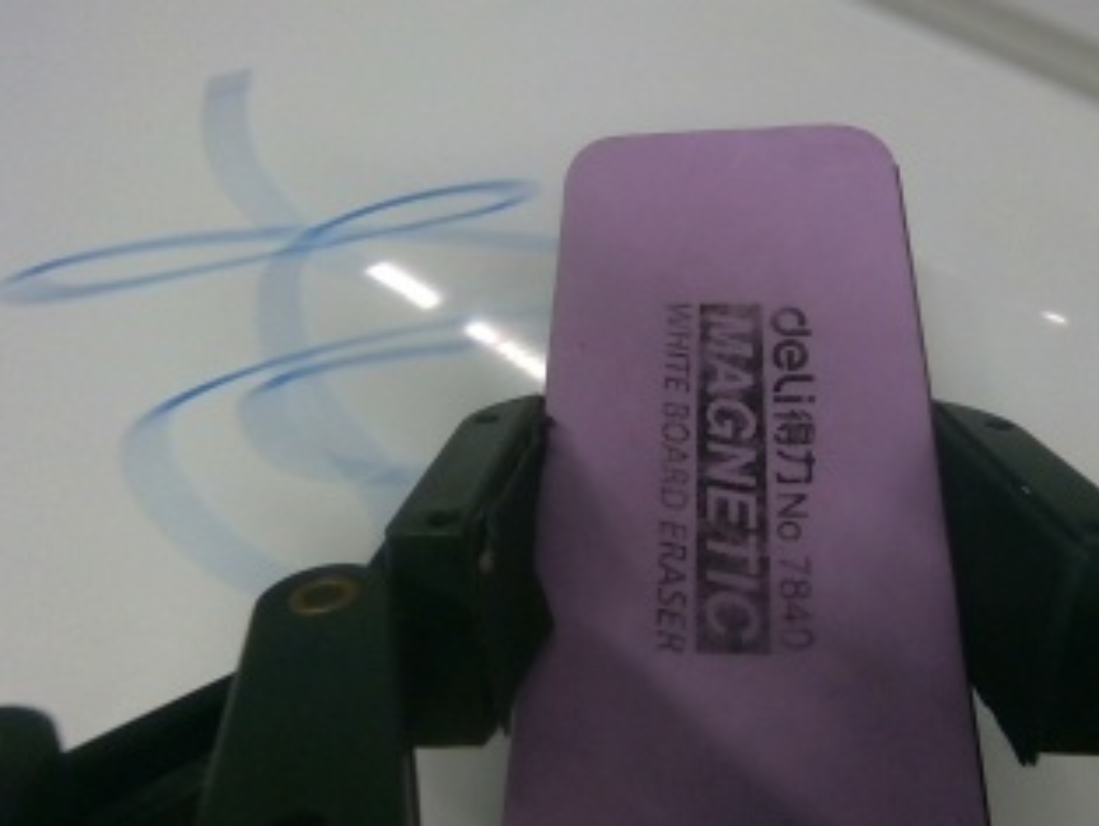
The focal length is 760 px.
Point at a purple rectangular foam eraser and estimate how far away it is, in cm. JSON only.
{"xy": [747, 708], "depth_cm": 7.5}
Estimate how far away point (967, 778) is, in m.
0.072
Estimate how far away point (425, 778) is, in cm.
10.0
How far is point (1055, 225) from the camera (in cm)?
15.5
